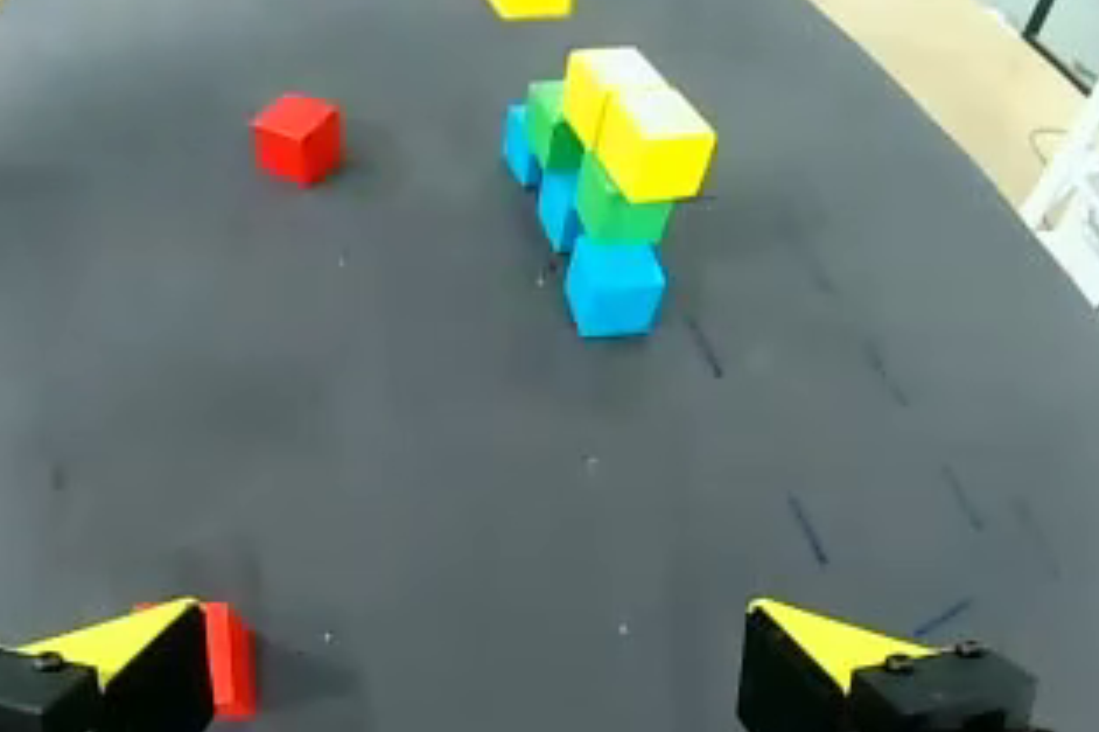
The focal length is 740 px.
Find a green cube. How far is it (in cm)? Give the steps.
Pixel: (607, 218)
Opposite edges: (579, 188), (658, 238)
Apparent span = √((658 − 579)² + (238 − 188)²) = 93 px
Physical span ≈ 3.7 cm
Depth = focal length × physical span / apparent span = 740 × 3.7 / 93 = 29.4 cm
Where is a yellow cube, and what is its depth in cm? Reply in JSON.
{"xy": [656, 141], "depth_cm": 24.5}
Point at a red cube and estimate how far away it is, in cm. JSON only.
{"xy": [295, 134], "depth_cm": 32.2}
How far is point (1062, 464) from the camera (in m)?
0.287
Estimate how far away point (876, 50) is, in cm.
219.1
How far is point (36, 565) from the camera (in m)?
0.215
